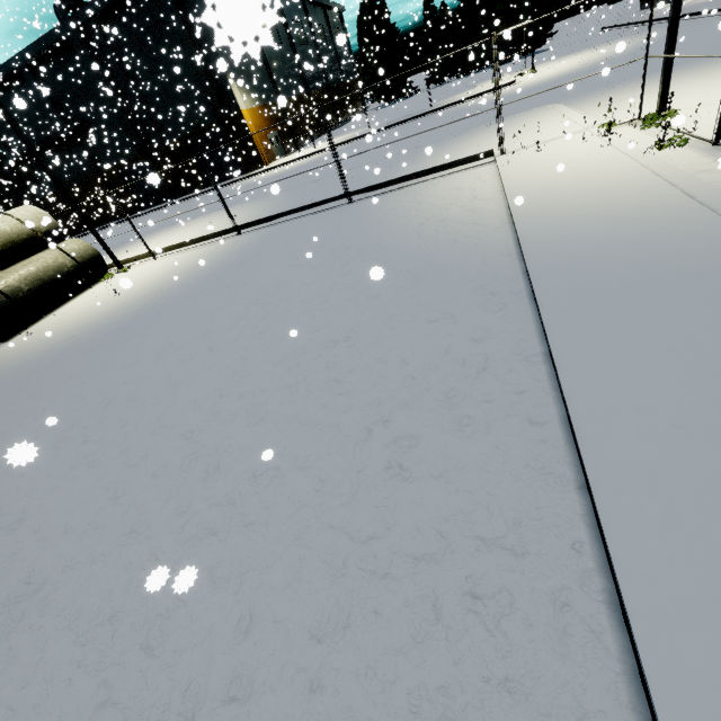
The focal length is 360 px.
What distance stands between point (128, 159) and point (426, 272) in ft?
154

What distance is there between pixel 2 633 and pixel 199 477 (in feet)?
7.14

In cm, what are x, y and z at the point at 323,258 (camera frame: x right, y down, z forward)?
(-94, -263, 930)

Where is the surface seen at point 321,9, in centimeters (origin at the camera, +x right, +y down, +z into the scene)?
(-619, -5585, 5738)

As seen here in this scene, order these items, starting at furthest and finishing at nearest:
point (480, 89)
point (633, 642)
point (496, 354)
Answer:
1. point (480, 89)
2. point (496, 354)
3. point (633, 642)

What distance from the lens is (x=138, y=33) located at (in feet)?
105

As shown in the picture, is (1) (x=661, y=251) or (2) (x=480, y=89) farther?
(2) (x=480, y=89)

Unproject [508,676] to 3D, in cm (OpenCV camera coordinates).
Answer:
(90, 192, 219)

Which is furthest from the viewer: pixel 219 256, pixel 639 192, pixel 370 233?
pixel 219 256

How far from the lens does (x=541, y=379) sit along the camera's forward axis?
3910mm

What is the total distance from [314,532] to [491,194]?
8.99m

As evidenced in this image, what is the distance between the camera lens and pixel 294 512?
3.58 m

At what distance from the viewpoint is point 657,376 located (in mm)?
3305

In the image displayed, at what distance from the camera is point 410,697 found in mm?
2248

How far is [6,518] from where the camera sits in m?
4.96

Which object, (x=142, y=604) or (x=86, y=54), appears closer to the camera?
(x=142, y=604)

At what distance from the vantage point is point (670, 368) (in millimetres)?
3330

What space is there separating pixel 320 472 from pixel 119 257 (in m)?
21.3

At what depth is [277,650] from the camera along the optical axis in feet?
8.79

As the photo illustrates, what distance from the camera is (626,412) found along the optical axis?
3.12m

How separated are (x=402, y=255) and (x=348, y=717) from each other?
7.24m

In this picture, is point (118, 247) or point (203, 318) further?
point (118, 247)

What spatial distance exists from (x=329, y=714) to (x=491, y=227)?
782 centimetres
